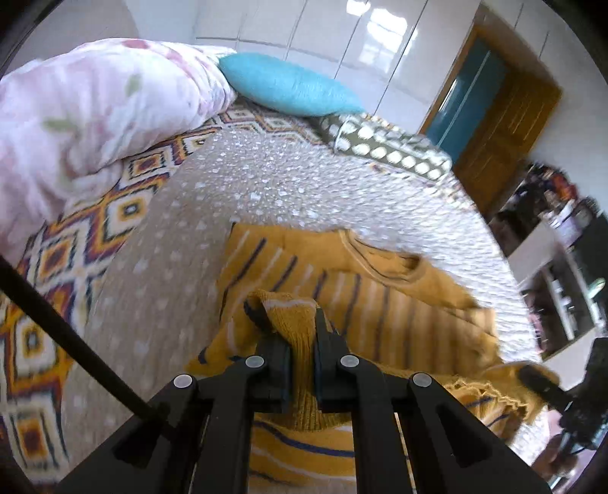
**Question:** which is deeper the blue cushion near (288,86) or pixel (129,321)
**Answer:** the blue cushion near (288,86)

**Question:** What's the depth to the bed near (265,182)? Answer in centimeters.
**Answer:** 38.0 cm

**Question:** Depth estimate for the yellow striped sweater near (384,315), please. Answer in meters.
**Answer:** 0.251 m

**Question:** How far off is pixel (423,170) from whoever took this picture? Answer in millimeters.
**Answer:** 602 mm

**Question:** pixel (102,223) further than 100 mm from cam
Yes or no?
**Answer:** yes

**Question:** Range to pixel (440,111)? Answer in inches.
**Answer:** 83.8 in

